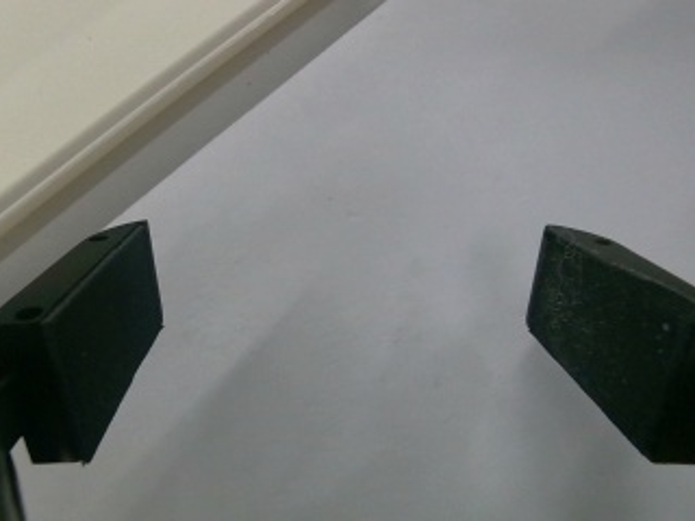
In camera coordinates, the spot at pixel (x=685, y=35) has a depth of 16.9 cm.
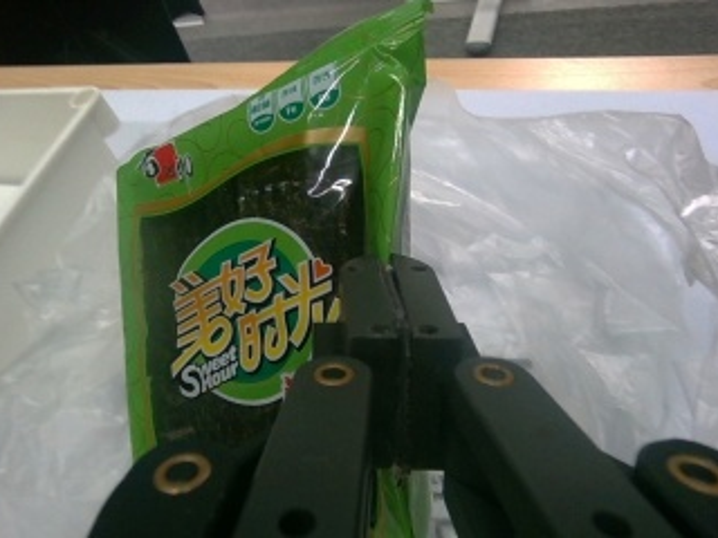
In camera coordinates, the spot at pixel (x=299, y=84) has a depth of 12.9 cm.
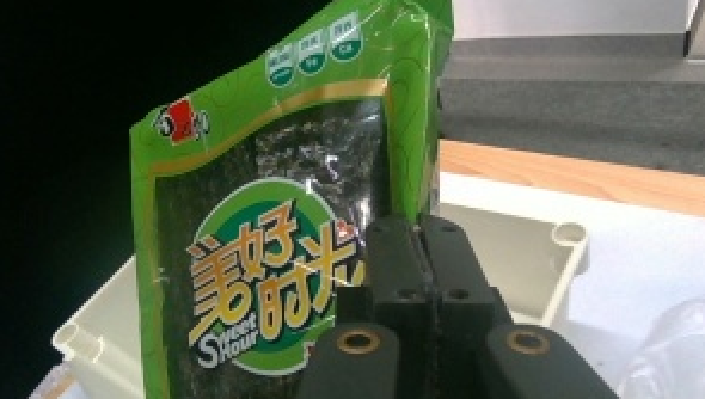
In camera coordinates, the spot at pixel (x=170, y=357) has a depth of 15.6 cm.
